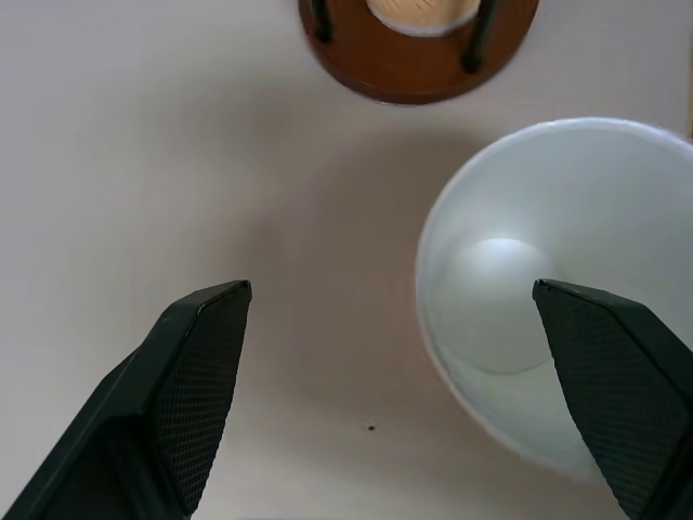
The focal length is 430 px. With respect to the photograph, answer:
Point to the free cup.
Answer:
[494,298]

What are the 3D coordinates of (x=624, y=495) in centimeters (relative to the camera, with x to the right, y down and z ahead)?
(4.6, 3.9, 7.1)

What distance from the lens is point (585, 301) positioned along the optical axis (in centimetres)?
8.3

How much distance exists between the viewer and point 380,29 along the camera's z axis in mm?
197

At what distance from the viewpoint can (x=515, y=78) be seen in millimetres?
194

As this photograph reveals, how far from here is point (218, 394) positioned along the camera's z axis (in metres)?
0.080

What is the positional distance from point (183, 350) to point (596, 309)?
0.239ft

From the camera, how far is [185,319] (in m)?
0.073

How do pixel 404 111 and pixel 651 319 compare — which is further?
pixel 404 111

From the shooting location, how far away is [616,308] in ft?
0.246

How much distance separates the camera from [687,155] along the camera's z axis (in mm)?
97

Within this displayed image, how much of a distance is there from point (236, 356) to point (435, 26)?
0.573ft

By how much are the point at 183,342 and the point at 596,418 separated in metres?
0.074

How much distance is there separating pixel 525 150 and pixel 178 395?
0.102 metres

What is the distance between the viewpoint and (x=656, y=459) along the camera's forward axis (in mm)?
63

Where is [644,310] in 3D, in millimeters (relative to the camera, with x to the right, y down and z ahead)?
(52, 9, 74)

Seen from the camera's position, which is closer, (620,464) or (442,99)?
(620,464)
